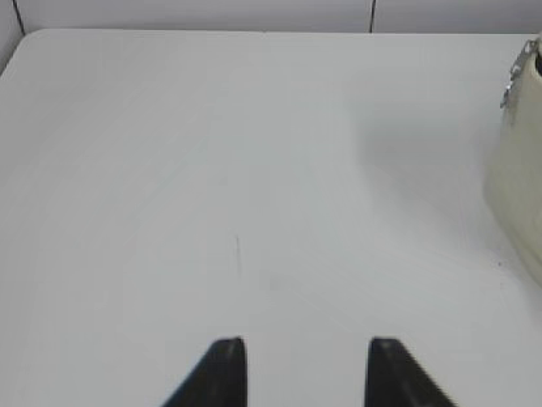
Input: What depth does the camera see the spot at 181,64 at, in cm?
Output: Approx. 61.0 cm
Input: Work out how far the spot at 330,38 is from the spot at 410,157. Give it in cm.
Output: Approx. 19.9 cm
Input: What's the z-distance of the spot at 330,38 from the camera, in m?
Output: Approx. 0.653 m
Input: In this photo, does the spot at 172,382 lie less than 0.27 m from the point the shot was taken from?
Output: No
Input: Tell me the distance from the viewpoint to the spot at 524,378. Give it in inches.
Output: Approx. 14.4 in
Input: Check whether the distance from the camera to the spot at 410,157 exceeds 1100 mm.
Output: No
